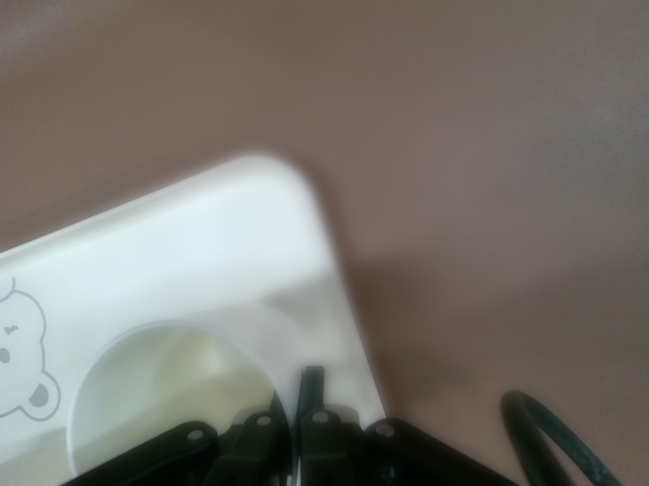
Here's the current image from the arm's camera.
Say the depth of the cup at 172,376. 18.2 centimeters
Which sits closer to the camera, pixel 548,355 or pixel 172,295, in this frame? Pixel 548,355
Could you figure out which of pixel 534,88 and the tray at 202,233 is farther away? The tray at 202,233
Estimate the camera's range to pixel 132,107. 23.0 centimeters
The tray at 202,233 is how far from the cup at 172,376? 7.8 centimeters
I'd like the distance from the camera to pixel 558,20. 18.8 centimeters
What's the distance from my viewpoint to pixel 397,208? 20.3 centimeters
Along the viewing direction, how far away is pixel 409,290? 20.3 centimeters
